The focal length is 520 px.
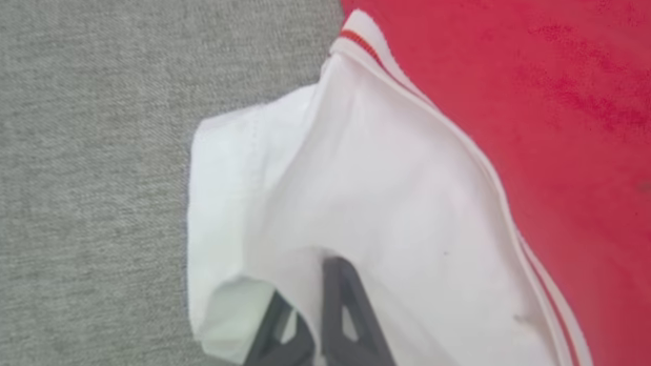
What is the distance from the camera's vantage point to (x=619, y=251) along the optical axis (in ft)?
0.529

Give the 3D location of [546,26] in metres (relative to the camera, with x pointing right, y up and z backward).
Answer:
(0.078, 0.055, -0.183)

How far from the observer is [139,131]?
15.8 cm

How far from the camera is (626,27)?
7.39 inches

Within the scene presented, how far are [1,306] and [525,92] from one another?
0.172 metres

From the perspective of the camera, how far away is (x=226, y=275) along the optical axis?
0.459 ft

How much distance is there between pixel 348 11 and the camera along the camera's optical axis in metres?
0.177

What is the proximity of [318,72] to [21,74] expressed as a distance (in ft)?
0.293

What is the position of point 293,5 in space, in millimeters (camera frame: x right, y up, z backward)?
(-10, 58, -177)

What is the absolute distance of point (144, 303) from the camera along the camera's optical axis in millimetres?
144

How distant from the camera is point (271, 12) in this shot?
176 mm

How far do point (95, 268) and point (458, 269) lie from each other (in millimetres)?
103

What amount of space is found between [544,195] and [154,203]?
0.121 m

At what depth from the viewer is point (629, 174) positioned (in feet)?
0.558

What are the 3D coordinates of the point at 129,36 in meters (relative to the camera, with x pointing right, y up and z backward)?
(-0.061, 0.046, -0.167)

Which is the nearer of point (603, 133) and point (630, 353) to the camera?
point (630, 353)

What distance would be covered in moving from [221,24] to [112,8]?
0.112 feet

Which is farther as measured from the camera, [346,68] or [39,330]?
[346,68]

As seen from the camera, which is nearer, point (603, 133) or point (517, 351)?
point (517, 351)

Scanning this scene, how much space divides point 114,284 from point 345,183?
71 millimetres

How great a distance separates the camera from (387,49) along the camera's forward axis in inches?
6.71
